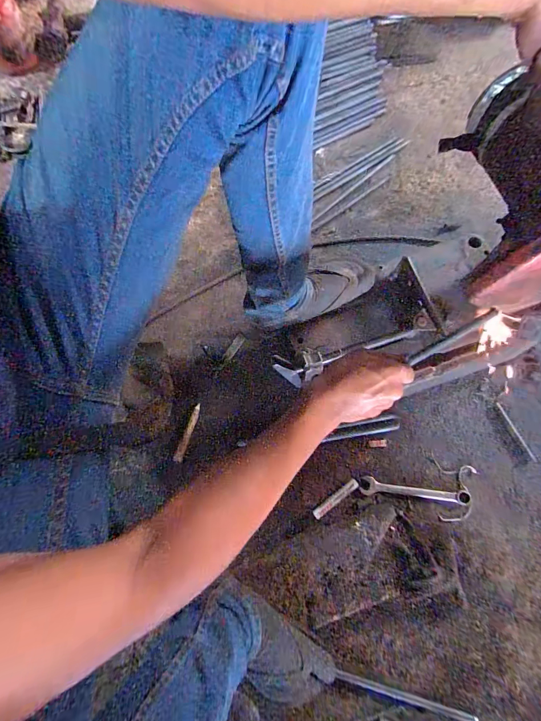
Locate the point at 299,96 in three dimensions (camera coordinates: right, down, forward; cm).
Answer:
(2.6, -23.9, 30.8)

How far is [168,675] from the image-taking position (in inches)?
12.71

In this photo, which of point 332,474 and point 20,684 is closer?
point 20,684

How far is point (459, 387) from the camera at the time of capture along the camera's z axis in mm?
688

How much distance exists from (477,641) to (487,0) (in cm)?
82.6

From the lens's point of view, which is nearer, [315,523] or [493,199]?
[315,523]

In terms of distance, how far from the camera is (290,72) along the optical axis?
0.28m

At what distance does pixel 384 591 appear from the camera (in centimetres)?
55.7

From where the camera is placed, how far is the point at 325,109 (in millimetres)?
888

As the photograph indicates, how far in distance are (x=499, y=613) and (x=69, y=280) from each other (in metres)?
0.81

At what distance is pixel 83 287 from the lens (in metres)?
0.33

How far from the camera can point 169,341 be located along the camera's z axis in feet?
2.43

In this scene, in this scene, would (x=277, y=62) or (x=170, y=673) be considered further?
(x=170, y=673)

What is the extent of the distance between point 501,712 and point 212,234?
105.3cm

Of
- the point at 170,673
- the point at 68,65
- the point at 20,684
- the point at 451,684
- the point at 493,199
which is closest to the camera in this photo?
the point at 20,684

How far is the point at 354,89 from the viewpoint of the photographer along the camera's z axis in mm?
887

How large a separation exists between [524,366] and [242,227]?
61.8cm

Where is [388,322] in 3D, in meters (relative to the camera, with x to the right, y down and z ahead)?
(0.219, -0.070, 0.630)

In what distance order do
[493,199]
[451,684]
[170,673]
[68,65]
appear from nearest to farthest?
[68,65], [170,673], [451,684], [493,199]

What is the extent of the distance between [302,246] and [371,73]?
736mm

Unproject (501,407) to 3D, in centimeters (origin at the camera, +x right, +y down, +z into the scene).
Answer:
(45.8, 9.3, 67.6)

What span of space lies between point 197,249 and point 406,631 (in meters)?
0.88

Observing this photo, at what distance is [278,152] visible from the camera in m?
0.34
